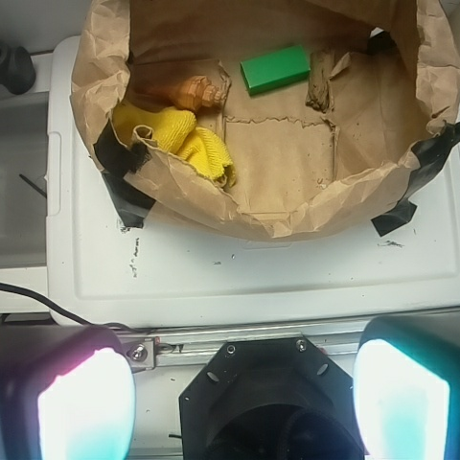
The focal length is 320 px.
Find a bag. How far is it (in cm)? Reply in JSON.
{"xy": [317, 172], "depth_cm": 29.6}
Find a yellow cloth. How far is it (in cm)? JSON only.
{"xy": [179, 136], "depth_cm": 26.8}
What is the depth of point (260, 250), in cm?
29.0
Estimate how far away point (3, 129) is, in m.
0.344
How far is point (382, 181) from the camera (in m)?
0.167
